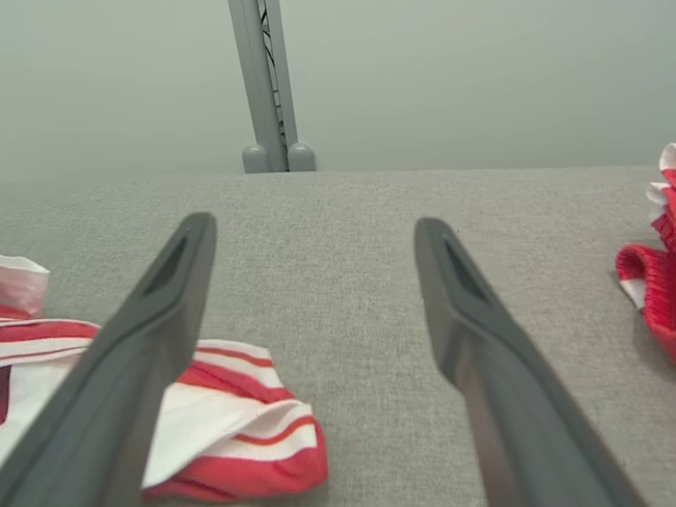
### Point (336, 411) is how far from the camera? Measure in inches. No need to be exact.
~9 inches

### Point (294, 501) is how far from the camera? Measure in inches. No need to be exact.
~8 inches

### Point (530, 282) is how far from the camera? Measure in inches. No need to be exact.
~11 inches

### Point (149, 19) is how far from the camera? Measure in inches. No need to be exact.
~25 inches

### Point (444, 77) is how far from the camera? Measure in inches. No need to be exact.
~25 inches

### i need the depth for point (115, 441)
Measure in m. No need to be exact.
~0.06 meters

